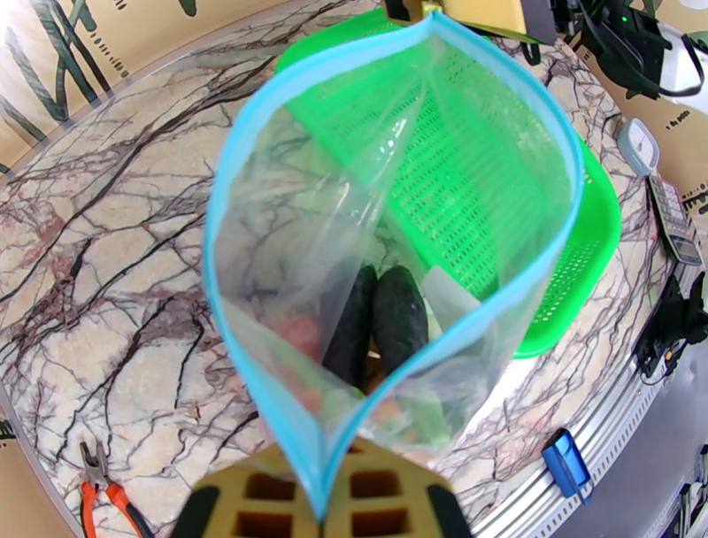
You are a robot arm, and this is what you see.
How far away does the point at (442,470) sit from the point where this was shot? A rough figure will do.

331 millimeters.

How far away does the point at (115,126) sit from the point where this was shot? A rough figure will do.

411 millimeters.

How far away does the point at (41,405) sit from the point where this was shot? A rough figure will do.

330 millimeters.

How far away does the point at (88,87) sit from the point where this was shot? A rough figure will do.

390 millimeters.

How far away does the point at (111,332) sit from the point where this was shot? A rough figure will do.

357 millimeters.

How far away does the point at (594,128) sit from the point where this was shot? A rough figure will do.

472 millimeters.

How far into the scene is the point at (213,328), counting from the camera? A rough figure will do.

362 millimeters.

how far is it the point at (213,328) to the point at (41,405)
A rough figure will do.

277 millimeters.

